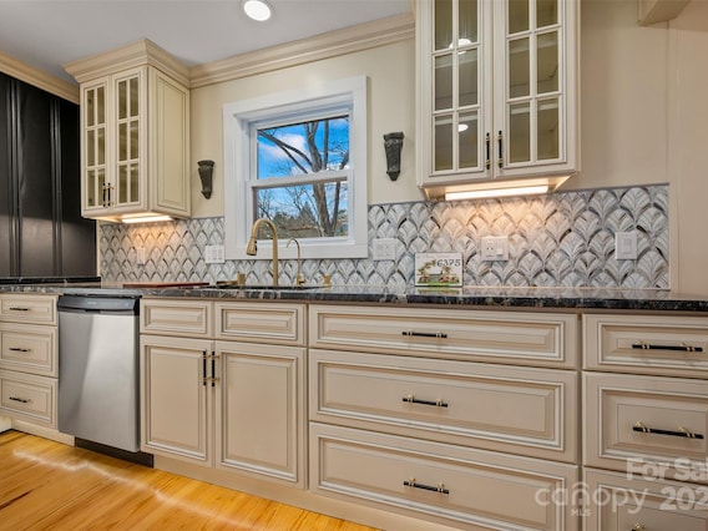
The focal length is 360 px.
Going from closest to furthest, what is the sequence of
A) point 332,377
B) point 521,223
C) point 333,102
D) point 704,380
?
point 704,380, point 332,377, point 521,223, point 333,102

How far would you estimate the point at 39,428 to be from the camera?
7.43ft

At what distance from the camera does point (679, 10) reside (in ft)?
5.06

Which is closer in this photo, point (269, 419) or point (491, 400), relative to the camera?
point (491, 400)

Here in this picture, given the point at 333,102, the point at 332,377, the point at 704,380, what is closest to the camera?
the point at 704,380

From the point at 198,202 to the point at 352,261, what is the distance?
4.04 ft

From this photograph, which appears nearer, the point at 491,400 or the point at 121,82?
the point at 491,400

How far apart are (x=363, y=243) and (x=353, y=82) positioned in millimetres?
947

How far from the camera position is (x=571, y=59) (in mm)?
1481

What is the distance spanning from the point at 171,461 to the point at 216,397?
0.57 meters

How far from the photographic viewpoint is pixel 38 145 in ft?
8.48

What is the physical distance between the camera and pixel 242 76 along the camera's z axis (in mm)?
2416

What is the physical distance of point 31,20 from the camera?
2.04 meters

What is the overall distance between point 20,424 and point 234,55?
2.77m

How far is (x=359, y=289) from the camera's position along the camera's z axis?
1.63 metres

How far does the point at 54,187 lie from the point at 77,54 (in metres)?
0.96

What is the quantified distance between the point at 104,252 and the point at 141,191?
0.92 m

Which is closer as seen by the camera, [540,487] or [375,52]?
[540,487]

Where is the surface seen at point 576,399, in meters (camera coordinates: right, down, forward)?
(0.70, 0.42, 1.13)

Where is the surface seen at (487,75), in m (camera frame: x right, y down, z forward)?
(0.59, -0.84, 1.59)

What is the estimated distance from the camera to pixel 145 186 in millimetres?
2299

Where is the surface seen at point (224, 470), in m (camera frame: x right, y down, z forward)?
(-0.57, 0.91, 1.61)

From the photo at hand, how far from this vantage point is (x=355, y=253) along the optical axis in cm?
211
